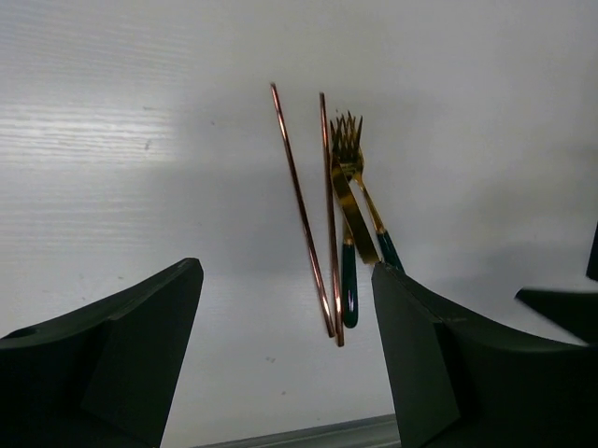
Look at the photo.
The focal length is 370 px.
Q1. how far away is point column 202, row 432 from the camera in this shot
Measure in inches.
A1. Roughly 13.1 in.

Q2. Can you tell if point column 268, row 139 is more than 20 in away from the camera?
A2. No.

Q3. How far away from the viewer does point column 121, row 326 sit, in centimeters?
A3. Roughly 8.5 cm from the viewpoint.

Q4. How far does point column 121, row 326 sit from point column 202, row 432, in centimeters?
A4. Roughly 30.1 cm in a straight line.

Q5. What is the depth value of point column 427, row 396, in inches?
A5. Close to 3.5 in.

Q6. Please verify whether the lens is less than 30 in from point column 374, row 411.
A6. Yes.

